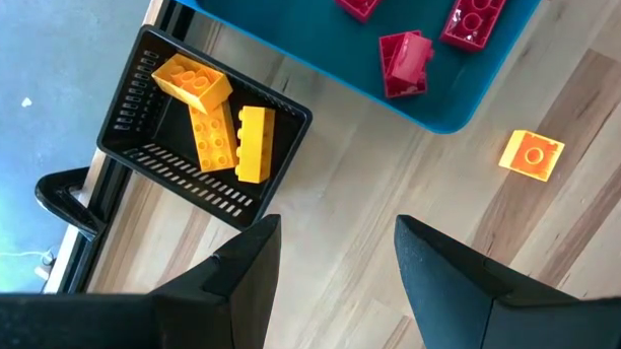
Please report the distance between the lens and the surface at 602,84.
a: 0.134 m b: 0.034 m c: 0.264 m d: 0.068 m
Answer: c
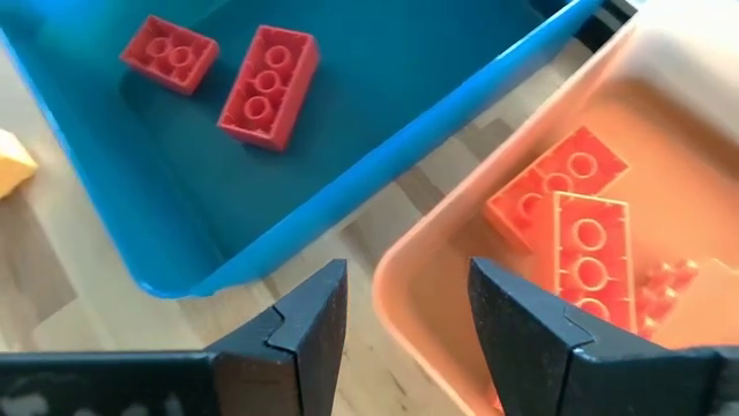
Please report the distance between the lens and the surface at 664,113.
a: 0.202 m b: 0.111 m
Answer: a
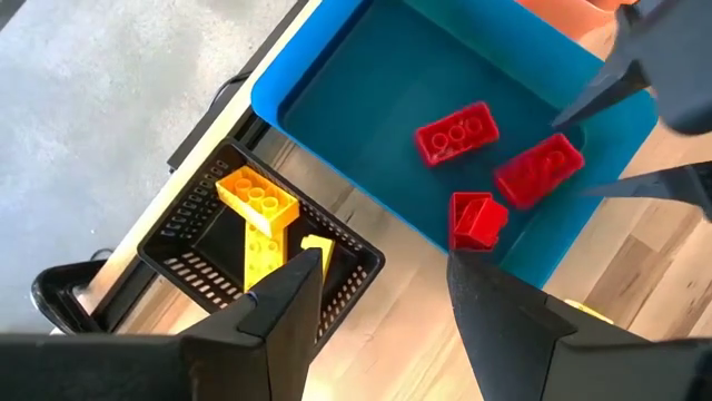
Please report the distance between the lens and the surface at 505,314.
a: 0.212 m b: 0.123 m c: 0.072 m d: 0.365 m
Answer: c
